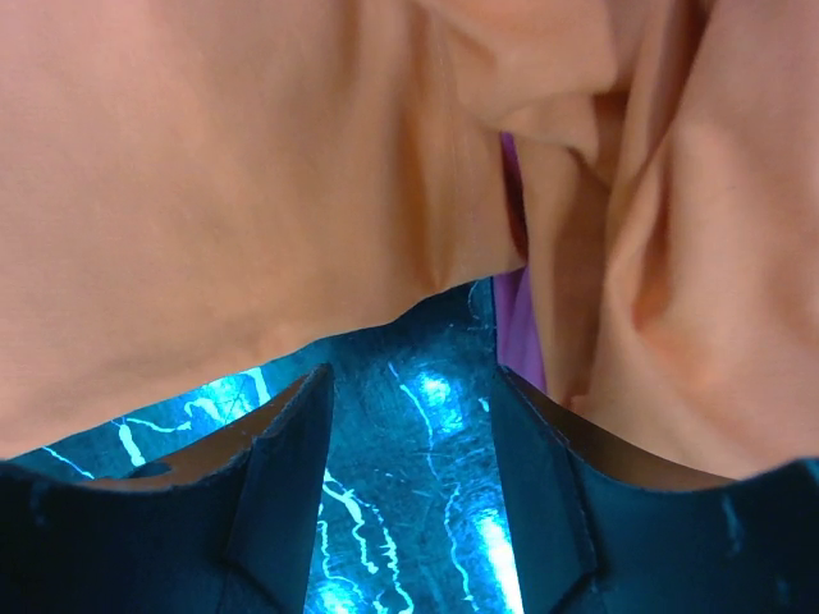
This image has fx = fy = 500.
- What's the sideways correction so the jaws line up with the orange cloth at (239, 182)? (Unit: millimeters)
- It comes to 54 mm left.
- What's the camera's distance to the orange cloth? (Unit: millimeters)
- It's roughly 161 mm from the lens.
